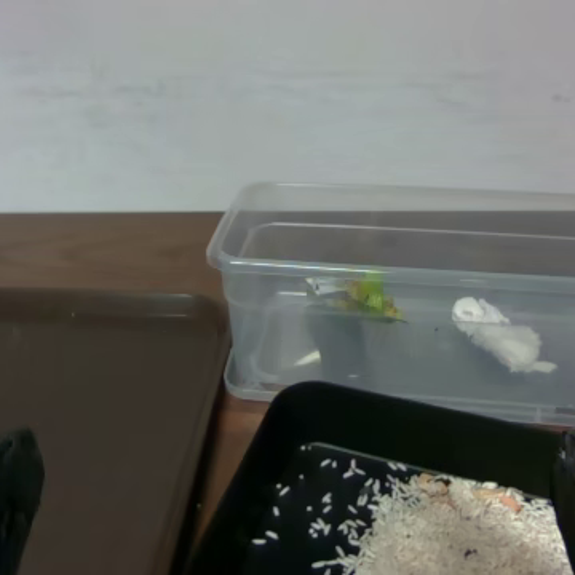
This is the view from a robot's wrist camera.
[request] How much left-right adjustment before the fingers are lined up with the dark brown serving tray at column 90, row 366 in cm? Round it.
[reply] 14 centimeters to the left
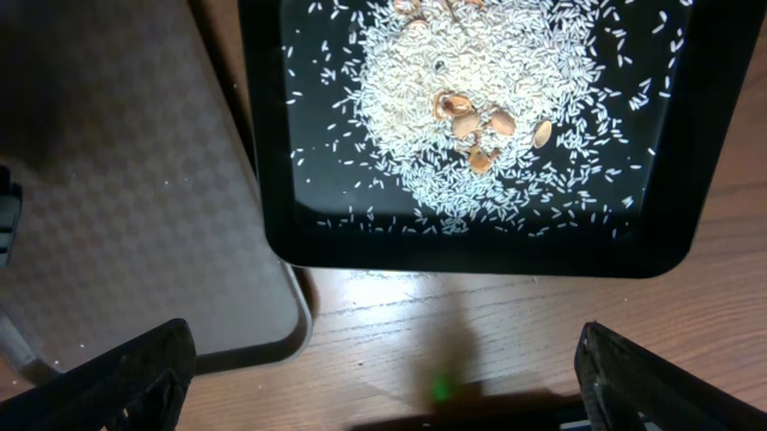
[request] How much left-right adjustment before the fingers are lined up with the black tray at column 677, row 127 in cm? Round it.
[reply] 19 centimeters to the right
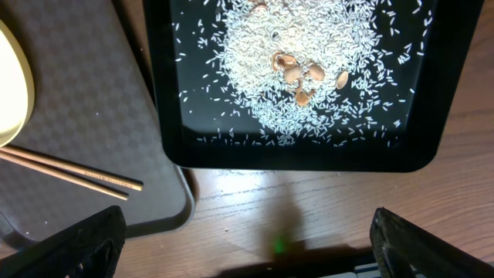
[request] How much left-right adjustment before the fingers are lined up with the pale yellow plate at column 16, row 74 in cm? Round it.
[reply] 25 centimeters to the left
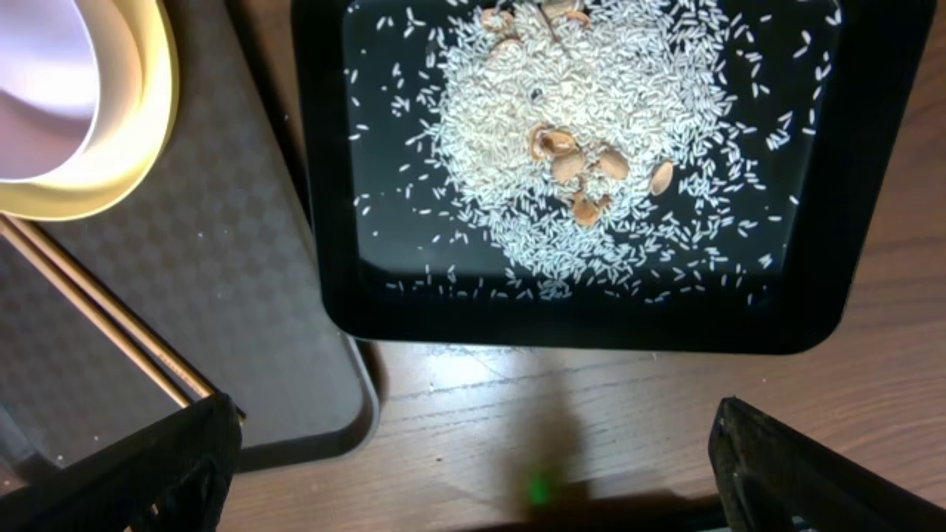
[request] How much left-right adjustment before the fingers are lined up with the black tray at column 829, row 169 in cm? Round it.
[reply] 18 centimeters to the right
